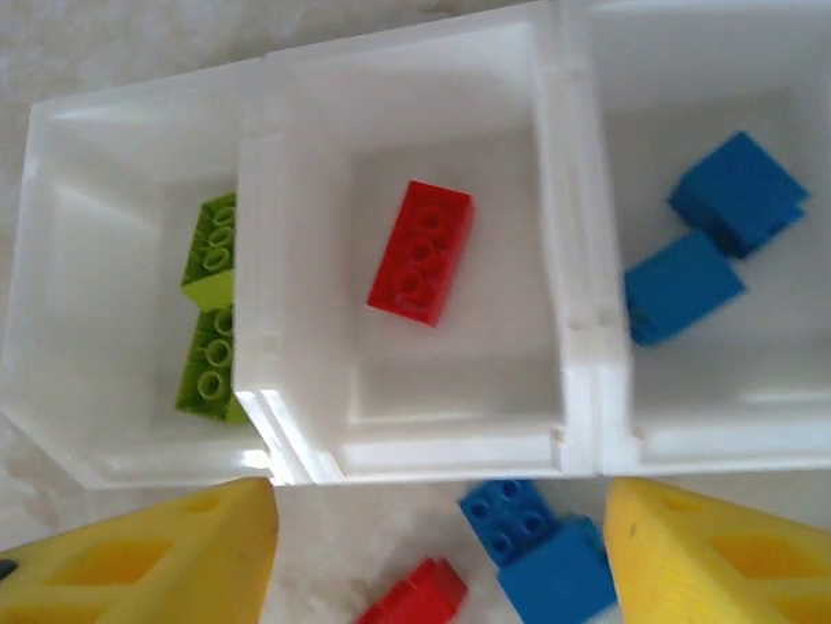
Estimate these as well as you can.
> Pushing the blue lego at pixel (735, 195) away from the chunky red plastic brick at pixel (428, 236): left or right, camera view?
right
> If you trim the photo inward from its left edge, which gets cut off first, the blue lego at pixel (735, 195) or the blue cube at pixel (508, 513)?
the blue cube
